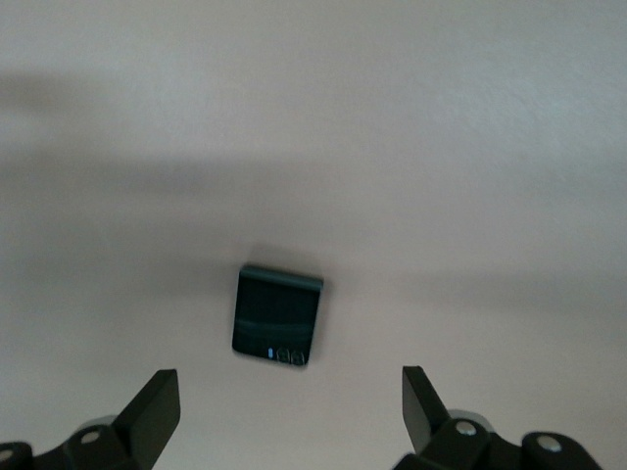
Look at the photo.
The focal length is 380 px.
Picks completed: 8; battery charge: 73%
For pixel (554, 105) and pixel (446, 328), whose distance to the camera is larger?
pixel (446, 328)

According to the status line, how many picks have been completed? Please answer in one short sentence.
The status line states that 8 picks have been completed.

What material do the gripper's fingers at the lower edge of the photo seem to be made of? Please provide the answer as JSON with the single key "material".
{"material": "plastic"}

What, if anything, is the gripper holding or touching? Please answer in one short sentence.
The gripper is not holding or touching anything.

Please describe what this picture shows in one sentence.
The picture shows a small, dark, roughly square object lying on a plain, pale surface, with the two black fingers of an open gripper visible at the lower edge.

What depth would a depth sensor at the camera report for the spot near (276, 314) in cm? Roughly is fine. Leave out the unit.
32

